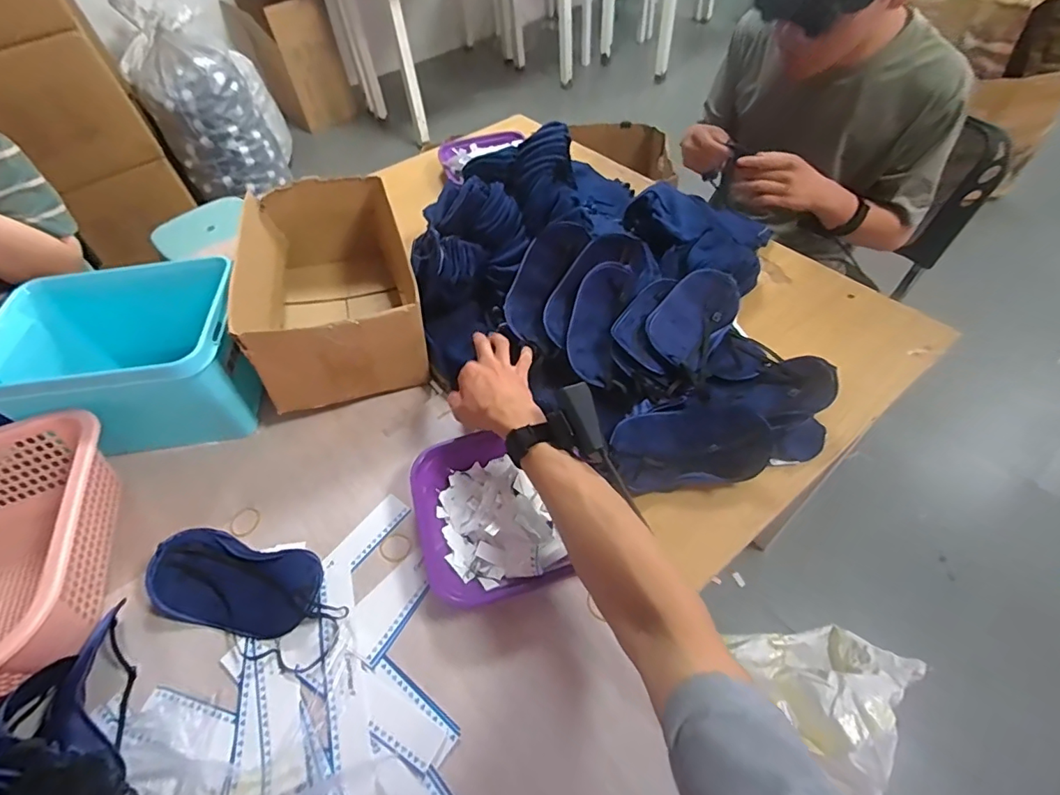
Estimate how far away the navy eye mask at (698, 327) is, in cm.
63.7
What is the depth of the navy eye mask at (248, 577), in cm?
50.5
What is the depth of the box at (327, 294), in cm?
71.8
